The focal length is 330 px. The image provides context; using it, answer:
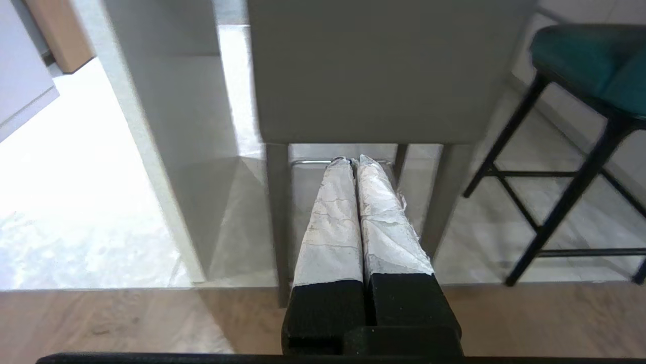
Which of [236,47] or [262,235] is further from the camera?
[236,47]

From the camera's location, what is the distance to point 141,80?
566 millimetres

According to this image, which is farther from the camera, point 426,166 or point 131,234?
point 426,166

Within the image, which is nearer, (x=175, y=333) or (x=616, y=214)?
(x=175, y=333)

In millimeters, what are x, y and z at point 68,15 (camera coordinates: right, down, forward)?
(-1450, -944, 1876)

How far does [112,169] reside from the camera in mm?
1281

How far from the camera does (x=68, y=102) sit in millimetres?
1657

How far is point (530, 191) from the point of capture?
4.144 feet

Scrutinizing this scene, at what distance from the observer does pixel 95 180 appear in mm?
1227

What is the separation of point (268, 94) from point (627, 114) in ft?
2.22

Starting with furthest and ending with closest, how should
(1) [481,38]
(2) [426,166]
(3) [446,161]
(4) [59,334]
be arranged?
(2) [426,166]
(4) [59,334]
(3) [446,161]
(1) [481,38]

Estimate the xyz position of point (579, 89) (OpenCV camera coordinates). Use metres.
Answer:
(0.548, -0.197, 0.702)

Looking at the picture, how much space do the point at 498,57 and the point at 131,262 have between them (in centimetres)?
103.7

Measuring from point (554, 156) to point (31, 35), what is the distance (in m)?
2.73

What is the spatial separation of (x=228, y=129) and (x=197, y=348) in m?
0.71

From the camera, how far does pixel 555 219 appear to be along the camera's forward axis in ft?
2.64

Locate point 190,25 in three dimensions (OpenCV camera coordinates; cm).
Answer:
(-32.1, -37.9, 80.2)

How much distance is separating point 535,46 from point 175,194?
93.8 cm

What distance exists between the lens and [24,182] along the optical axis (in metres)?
1.21

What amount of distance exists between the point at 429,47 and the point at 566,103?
4.755 ft

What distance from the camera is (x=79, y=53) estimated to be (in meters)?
1.96

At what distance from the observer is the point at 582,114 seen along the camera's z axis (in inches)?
55.49

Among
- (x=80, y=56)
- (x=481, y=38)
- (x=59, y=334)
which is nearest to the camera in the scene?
(x=481, y=38)
